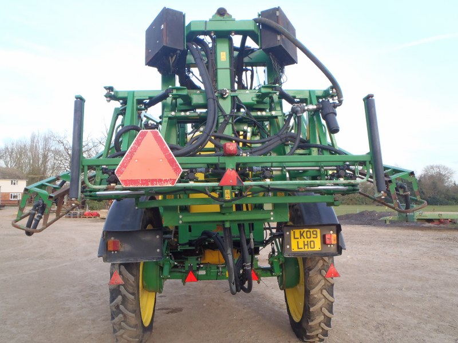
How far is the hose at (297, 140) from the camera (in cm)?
246.0
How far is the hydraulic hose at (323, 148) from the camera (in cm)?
258.0
